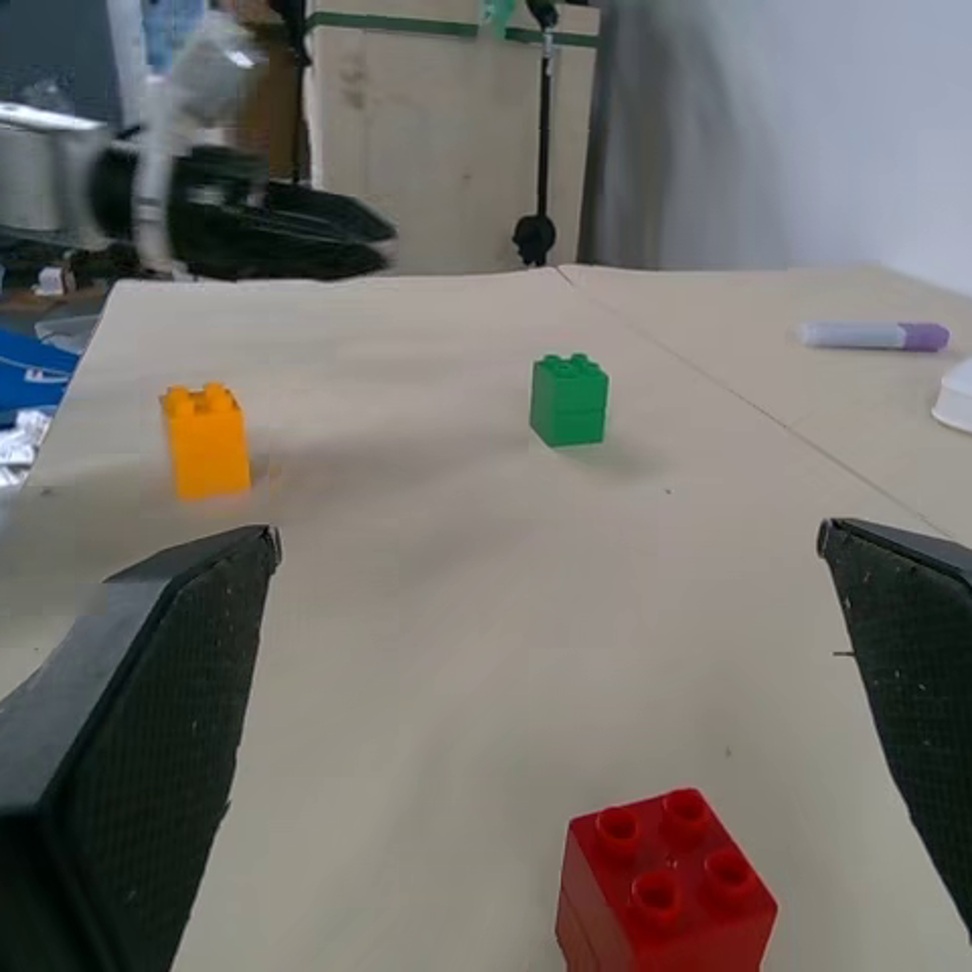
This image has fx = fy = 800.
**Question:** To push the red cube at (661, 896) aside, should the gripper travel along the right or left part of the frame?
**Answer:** Right.

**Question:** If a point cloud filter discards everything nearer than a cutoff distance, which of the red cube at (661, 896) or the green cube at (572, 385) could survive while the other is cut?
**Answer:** The green cube.

